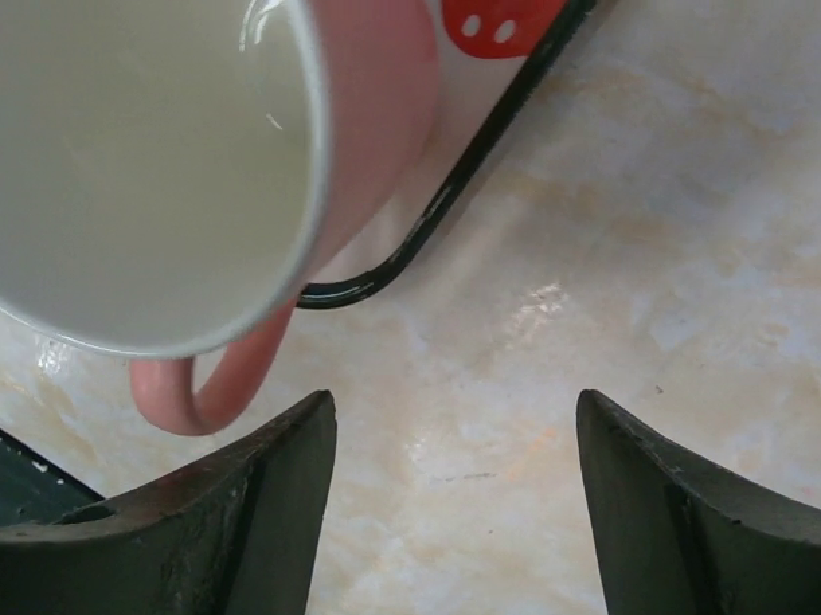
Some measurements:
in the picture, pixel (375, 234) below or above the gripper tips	Above
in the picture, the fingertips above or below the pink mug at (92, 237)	Below
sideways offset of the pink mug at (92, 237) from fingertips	Left by 0.07 m
